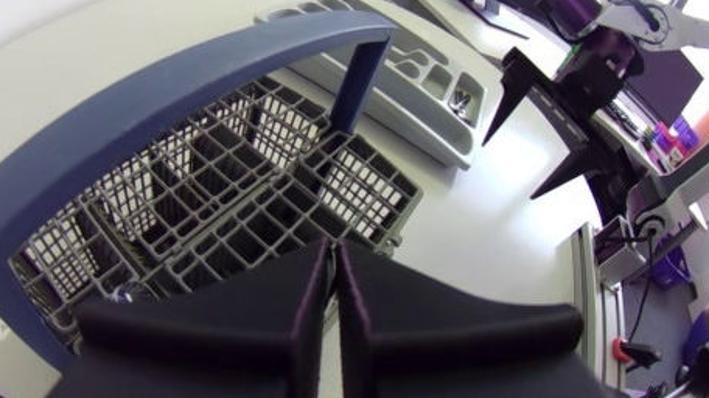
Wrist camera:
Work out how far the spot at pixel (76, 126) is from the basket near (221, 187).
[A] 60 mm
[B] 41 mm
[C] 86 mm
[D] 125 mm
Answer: D
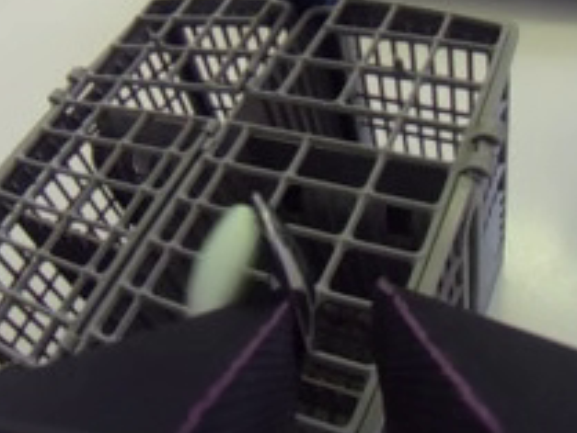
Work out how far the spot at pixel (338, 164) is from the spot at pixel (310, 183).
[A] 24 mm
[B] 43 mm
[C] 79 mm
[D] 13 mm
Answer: D
